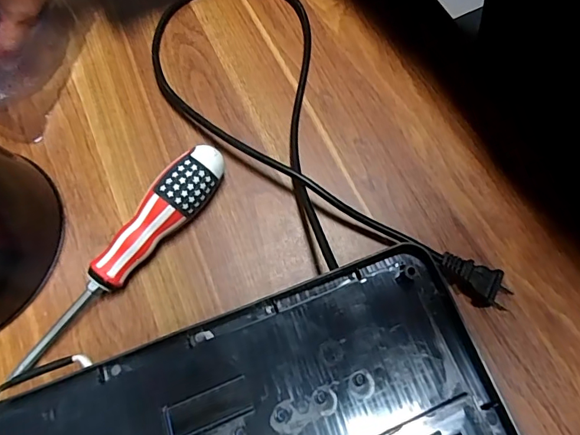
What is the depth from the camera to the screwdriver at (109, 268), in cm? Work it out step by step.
Edge pixels: (225, 163), (9, 380)
Physical span parallel to the image plane ≈ 20.5 cm
Apparent span = √((225 − 9)² + (380 − 163)²) = 306 px
Focal length ≈ 440 px
Distance from the camera = focal length × physical span ÷ apparent span = 440 × 20.5 ÷ 306 = 29.5 cm
